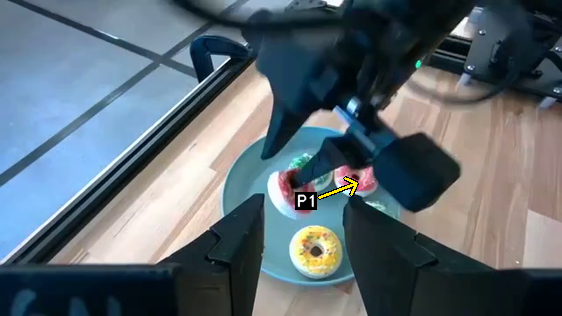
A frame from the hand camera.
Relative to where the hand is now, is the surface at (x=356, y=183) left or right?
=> Confirmed: right.
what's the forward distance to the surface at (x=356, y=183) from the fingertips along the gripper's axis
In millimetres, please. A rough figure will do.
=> I'd say 186 millimetres.
